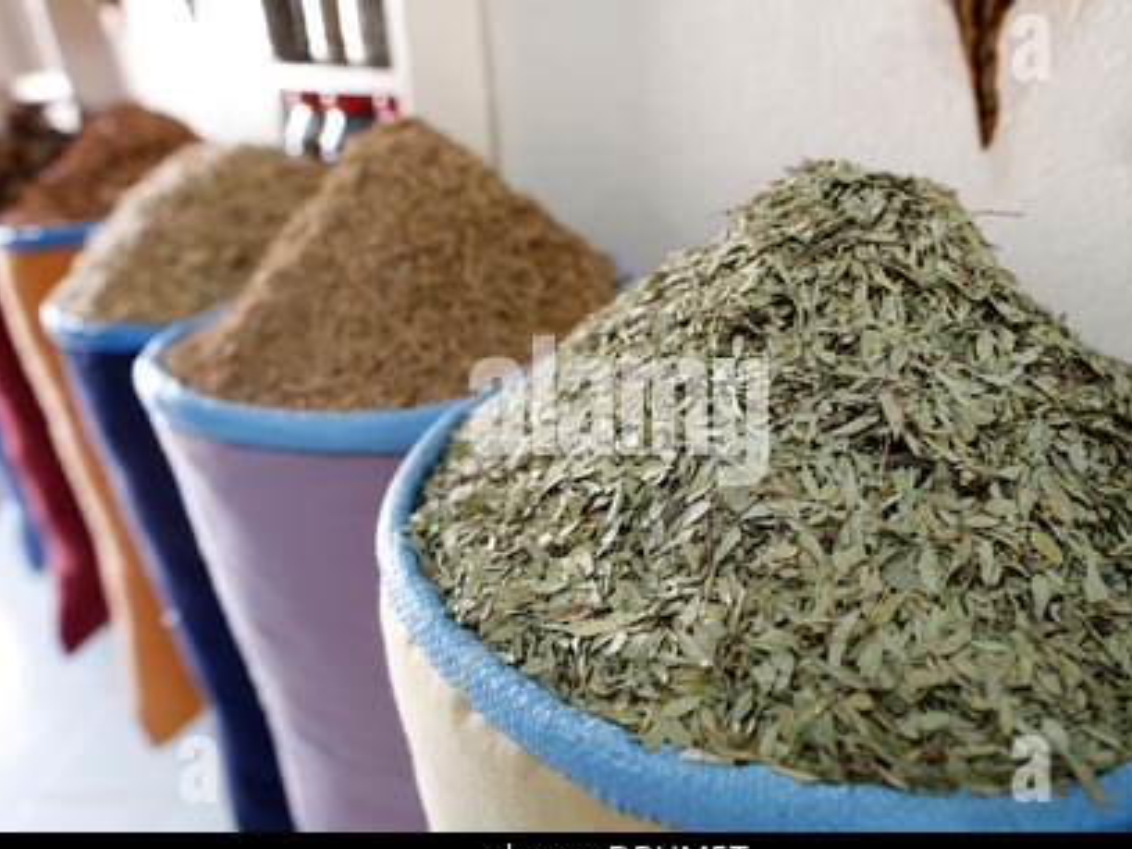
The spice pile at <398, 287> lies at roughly 47 inches from the camera.
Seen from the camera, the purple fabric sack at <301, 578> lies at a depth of 47 inches.
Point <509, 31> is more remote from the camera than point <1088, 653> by 30 inches.
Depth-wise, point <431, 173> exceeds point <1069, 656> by 20 inches.
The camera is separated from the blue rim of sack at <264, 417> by 44 inches.
